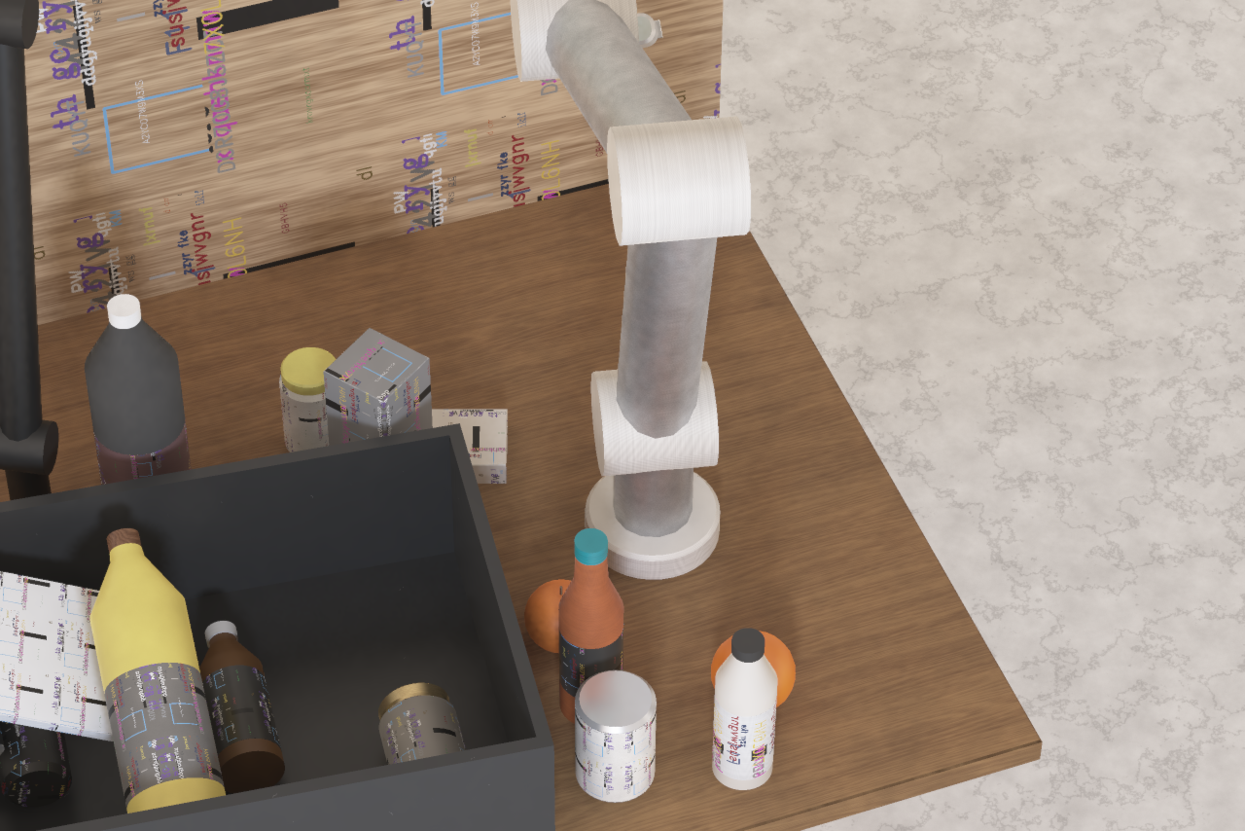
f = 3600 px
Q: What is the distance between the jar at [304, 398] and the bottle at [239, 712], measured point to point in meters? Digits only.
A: 0.38
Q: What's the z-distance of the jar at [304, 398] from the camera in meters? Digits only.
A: 3.55
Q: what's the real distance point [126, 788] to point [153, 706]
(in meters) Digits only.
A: 0.08
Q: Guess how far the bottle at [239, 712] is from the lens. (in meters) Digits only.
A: 3.31
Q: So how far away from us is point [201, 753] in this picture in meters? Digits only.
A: 3.19
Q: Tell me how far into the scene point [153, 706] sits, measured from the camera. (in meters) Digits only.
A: 3.20
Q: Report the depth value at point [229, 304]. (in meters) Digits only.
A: 3.77
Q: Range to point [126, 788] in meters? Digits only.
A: 3.19
